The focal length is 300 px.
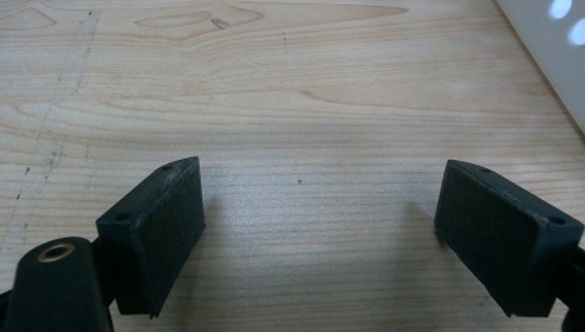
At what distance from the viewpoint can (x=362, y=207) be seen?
12.8 centimetres

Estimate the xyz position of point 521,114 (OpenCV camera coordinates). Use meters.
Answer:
(0.113, -0.025, 0.147)

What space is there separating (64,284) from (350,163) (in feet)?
0.361

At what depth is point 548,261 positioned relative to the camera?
0.216 ft

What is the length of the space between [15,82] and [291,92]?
0.482 feet

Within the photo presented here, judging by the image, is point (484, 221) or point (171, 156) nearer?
point (484, 221)

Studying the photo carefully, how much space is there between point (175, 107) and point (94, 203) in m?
0.057

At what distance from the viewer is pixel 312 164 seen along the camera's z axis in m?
0.137

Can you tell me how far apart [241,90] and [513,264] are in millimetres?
131

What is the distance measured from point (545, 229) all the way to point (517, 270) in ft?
0.040

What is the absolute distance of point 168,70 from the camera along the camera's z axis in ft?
0.532

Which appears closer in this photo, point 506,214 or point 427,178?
point 506,214

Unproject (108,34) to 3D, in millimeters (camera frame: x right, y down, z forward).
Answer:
(-107, -77, 174)

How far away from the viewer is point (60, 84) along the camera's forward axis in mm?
159

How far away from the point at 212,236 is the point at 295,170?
0.046 m

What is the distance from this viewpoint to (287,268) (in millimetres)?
118

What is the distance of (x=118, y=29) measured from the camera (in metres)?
0.176

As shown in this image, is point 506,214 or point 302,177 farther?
point 302,177

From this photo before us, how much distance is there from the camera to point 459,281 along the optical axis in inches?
4.39

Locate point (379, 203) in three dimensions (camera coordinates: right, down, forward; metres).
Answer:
(0.037, 0.016, 0.129)

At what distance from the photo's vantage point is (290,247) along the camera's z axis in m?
0.121
